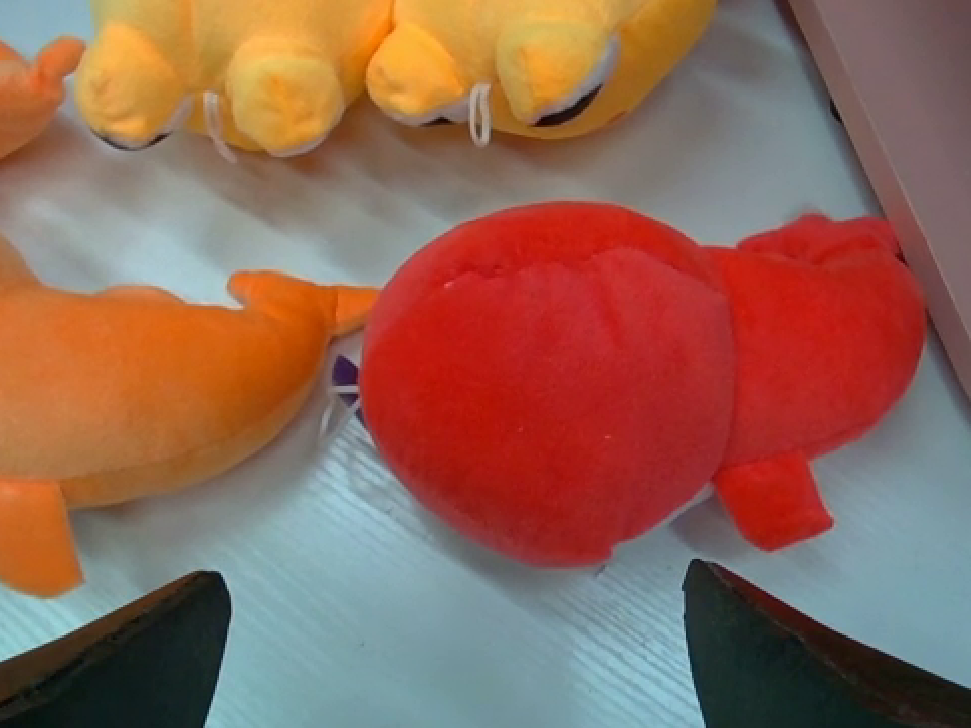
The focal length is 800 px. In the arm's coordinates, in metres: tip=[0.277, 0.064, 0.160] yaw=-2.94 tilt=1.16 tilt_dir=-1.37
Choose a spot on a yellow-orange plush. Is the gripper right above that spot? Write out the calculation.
Yellow-orange plush: pixel (256, 71)
Spot straight below the gripper: (474, 648)
Offset right in the image ≈ -0.064 m
Offset up in the image ≈ 0.168 m
Image right, in the arm's axes = (cos(yaw), sin(yaw)) = (cos(-2.94), sin(-2.94)) = (-0.980, -0.200)
Image up, in the arm's axes = (-sin(yaw), cos(yaw)) = (0.200, -0.980)
Move = offset right × image right + offset up × image up = -0.064 × (-0.980, -0.200) + 0.168 × (0.200, -0.980) = (0.096, -0.152) m
New position = tip + move = (0.277, 0.064) + (0.096, -0.152) = (0.373, -0.088) m
Distance to move = √(0.096² + (-0.152)²) = 0.180 m
Lined up (within 0.02 m)? 0.180 ≥ 0.02, so no
